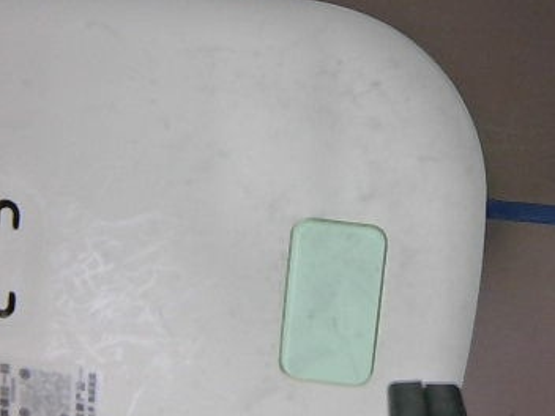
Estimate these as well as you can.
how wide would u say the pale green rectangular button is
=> approximately 2.6 cm
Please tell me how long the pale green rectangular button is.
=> approximately 4.6 cm
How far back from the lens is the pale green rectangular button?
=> approximately 19.6 cm
